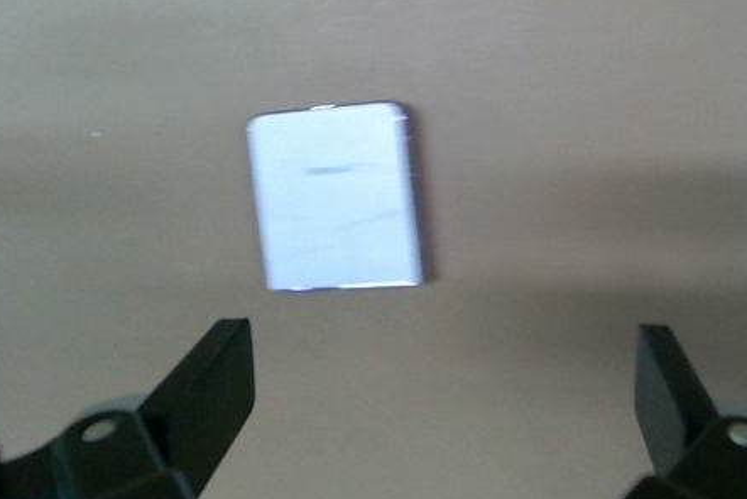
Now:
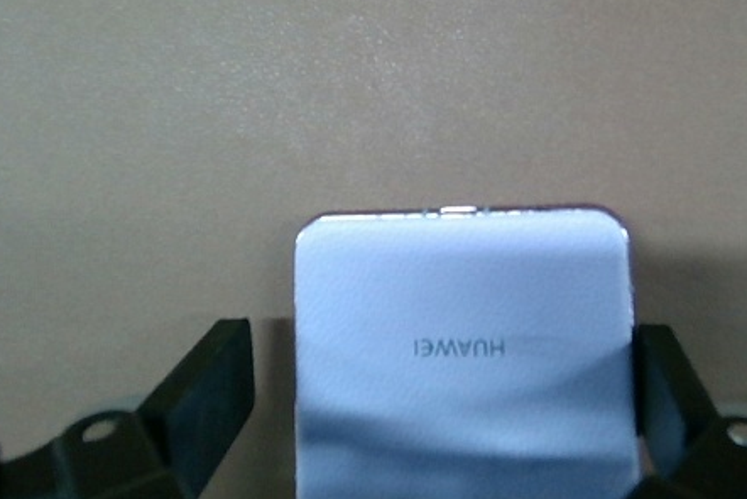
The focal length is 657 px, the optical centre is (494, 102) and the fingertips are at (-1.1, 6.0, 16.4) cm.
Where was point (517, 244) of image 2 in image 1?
[349, 123]
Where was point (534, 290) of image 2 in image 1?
[359, 144]
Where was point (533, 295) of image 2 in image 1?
[358, 146]
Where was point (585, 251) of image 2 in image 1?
[380, 124]
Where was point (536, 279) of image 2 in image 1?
[359, 139]
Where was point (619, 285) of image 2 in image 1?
[397, 139]
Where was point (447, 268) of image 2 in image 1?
[317, 136]
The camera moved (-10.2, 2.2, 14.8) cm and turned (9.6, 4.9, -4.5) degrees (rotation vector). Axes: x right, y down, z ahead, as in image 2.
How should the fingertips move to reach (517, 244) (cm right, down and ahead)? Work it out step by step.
In image 1: (349, 123)
Lens distortion: small
Corrected for the turn = (349, 123) rotated by (-9.6, -4.9, 4.5) degrees = (280, 222)
Shift in x = 280 - 517 = -237 px
Pixels from centre = 280 - 494 = -214 px
Depth = (focal length * move right - pixels from centre * move ahead) / shift = (657 * (-10.2) - (-214) * 14.8) / (-237) = (-6701.4 - (-3167.2)) / (-237) = -3534.2 / (-237) = 14.9 cm
Right of the camera = (x - centre x) * depth / focal length = (517 - 494) * 14.9 / 657 = 0.5 cm
Down from the camera = (y - centre y) * depth / focal length = (244 - 102) * 14.9 / 657 = 3.2 cm
Offset = (right, down, depth) - fingertips = (0.5, 3.2, 14.9) - (-1.1, 6.0, 16.4) = (1.6, -2.8, -1.5) cm
Is that point where the fingertips would close? no
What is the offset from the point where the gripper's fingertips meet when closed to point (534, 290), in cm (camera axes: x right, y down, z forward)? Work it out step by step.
In image 1: (359, 144)
Lens distortion: small
Corrected for the turn = (359, 144) rotated by (-9.6, -4.9, 4.5) degrees = (288, 245)
Shift in x = 288 - 534 = -246 px
Pixels from centre = 288 - 494 = -206 px
Depth = (focal length * move right - pixels from centre * move ahead) / shift = (657 * (-10.2) - (-206) * 14.8) / (-246) = (-6701.4 - (-3048.8)) / (-246) = -3652.6 / (-246) = 14.8 cm
Right of the camera = (x - centre x) * depth / focal length = (534 - 494) * 14.8 / 657 = 0.9 cm
Down from the camera = (y - centre y) * depth / focal length = (290 - 102) * 14.8 / 657 = 4.2 cm
Offset = (right, down, depth) - fingertips = (0.9, 4.2, 14.8) - (-1.1, 6.0, 16.4) = (2.0, -1.8, -1.6) cm
Is that point where the fingertips would close? no
